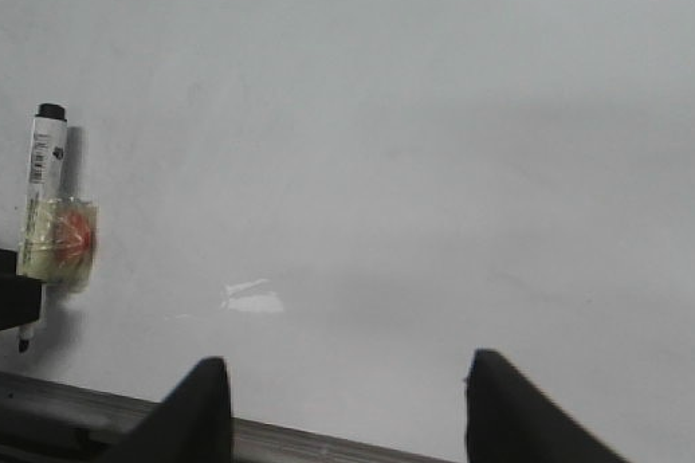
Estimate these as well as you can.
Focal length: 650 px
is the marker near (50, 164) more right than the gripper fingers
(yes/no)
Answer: no
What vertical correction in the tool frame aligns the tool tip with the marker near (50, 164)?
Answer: down 2.7 cm
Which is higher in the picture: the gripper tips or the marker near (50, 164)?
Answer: the marker near (50, 164)
